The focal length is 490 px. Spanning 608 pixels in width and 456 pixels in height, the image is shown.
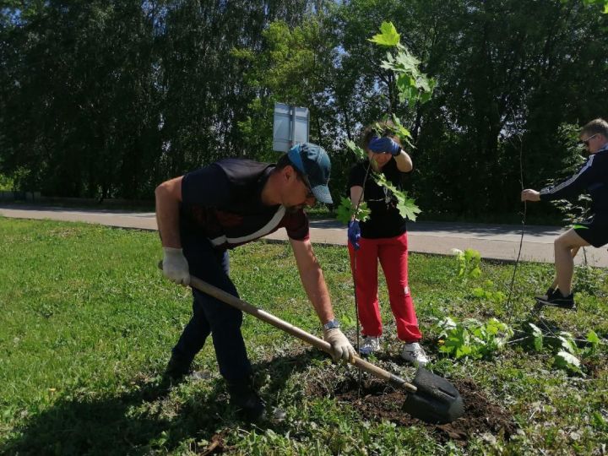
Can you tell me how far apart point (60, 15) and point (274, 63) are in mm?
12592

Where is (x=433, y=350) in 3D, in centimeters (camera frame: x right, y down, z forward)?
(95, 89, 360)

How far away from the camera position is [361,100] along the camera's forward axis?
1920 cm

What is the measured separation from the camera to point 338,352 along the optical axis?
2.55 m

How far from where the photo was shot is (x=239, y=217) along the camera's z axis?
2625mm

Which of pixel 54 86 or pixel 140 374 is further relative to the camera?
pixel 54 86

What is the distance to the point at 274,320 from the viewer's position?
2.54 metres

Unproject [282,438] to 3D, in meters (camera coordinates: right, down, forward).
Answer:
(-0.11, 1.07, 2.49)

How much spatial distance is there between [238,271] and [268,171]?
15.0 ft

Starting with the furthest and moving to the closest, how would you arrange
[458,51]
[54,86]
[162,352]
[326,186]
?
[54,86] → [458,51] → [162,352] → [326,186]

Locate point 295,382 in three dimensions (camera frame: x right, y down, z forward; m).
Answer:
(-0.06, 0.96, 3.06)

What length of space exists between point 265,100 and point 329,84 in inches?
114

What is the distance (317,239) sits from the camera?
1008 centimetres

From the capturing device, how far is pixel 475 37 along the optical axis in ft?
54.5

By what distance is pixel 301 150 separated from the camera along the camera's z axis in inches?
90.2

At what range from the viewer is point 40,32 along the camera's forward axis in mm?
24984

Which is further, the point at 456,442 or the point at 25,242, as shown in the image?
the point at 25,242

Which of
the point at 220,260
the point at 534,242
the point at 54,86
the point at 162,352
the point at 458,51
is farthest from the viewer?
the point at 54,86

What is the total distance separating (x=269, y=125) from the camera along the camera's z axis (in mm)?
19188

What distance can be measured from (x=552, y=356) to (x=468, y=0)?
1636 centimetres

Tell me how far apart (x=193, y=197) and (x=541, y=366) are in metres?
2.54

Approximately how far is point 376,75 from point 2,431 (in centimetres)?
1792

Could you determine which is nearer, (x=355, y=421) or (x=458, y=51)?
(x=355, y=421)
